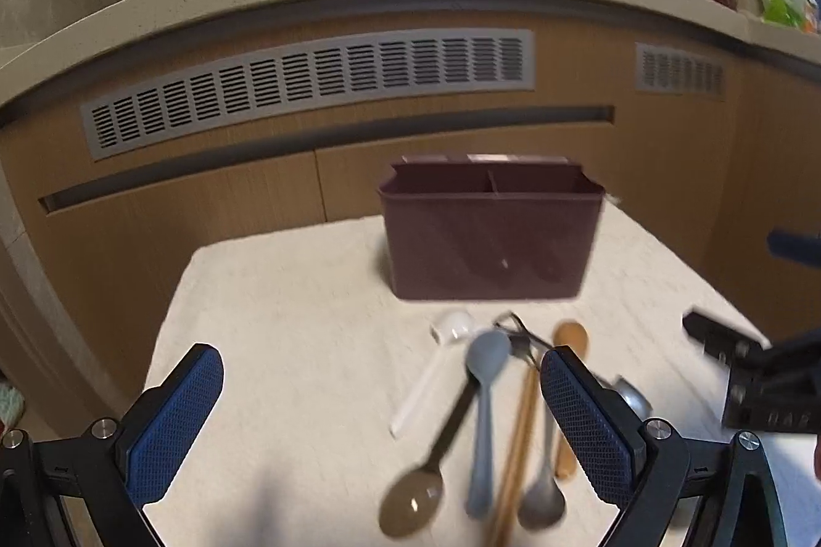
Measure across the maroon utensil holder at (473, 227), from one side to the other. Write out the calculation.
Real size ≈ 12.7 cm
Edge pixels: (491, 159), (491, 299)
Apparent size = 299 − 159 = 140 px
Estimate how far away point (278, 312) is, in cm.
33.6
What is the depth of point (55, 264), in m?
0.447
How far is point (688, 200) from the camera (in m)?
0.579
